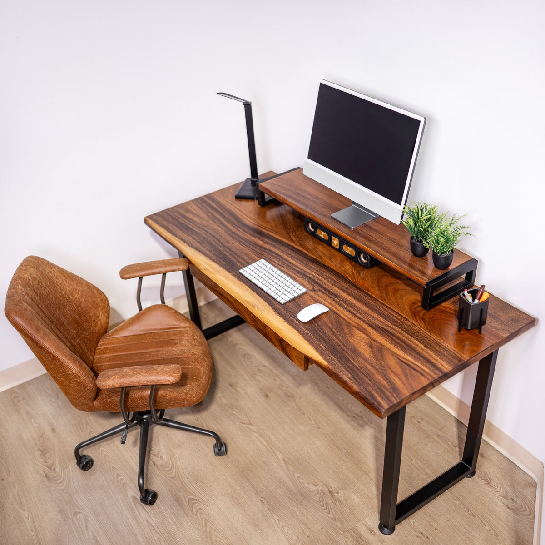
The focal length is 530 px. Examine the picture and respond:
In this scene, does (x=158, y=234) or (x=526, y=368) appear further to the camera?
(x=158, y=234)

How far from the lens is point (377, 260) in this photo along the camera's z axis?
2174 mm

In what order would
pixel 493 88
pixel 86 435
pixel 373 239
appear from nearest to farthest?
pixel 493 88 < pixel 373 239 < pixel 86 435

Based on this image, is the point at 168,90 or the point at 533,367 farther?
the point at 168,90

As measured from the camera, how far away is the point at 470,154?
1928mm

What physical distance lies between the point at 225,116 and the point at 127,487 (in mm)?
1873

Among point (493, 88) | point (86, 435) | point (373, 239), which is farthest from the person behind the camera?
point (86, 435)

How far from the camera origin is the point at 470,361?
5.74 ft

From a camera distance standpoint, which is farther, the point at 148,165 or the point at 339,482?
the point at 148,165

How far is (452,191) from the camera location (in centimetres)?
206

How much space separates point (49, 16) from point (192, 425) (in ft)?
6.19

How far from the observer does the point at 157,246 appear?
2982 mm

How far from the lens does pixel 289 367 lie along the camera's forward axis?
2.78 metres

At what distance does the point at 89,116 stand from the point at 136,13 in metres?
0.50

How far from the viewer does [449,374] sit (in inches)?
67.0

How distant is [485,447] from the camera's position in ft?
7.66

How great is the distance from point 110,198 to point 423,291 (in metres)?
1.61

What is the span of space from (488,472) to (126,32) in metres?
2.47

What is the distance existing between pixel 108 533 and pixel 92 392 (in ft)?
1.96

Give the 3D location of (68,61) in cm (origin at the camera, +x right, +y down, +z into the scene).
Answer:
(-88, -91, 231)

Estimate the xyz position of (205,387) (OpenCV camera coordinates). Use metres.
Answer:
(-0.27, 0.46, 2.15)

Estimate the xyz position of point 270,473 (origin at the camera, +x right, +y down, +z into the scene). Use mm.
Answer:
(-7, 864, 2293)

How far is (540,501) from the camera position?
2.07m
